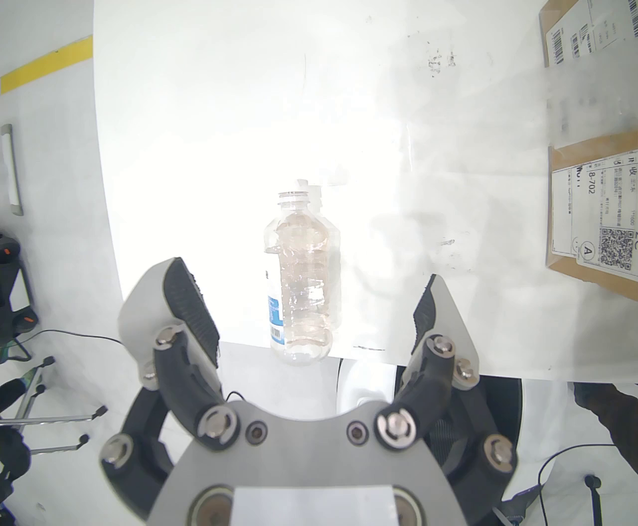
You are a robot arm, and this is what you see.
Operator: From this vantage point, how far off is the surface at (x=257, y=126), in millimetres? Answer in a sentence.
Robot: The depth of the surface at (x=257, y=126) is 250 mm.
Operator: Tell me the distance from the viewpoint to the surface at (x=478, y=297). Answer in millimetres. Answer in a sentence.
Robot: In camera coordinates, the surface at (x=478, y=297) has a depth of 244 mm.
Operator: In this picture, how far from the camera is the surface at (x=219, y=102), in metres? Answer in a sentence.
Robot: The estimated depth of the surface at (x=219, y=102) from the camera is 0.252 m.
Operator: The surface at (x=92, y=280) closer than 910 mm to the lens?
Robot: Nope
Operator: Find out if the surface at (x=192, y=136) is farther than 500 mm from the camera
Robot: Nope
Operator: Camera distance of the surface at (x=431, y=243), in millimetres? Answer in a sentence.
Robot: The distance from the camera to the surface at (x=431, y=243) is 242 mm.
